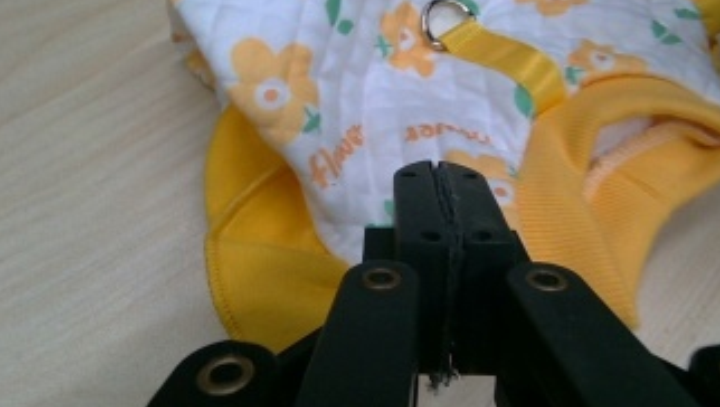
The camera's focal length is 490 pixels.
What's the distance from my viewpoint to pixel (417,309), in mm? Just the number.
65

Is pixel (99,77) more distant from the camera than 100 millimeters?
yes

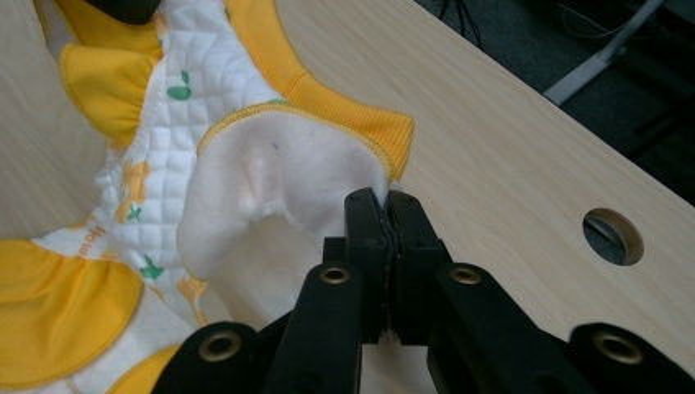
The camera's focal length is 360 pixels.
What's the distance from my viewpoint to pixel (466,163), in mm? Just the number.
305

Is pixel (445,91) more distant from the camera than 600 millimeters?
no

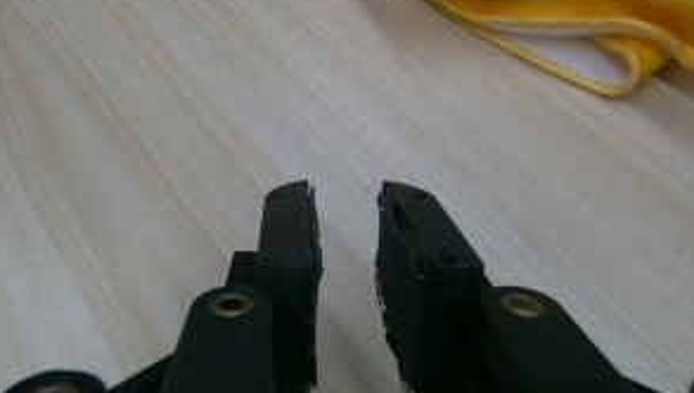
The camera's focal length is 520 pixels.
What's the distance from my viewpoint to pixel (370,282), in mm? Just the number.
138

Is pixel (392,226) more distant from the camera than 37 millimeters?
yes

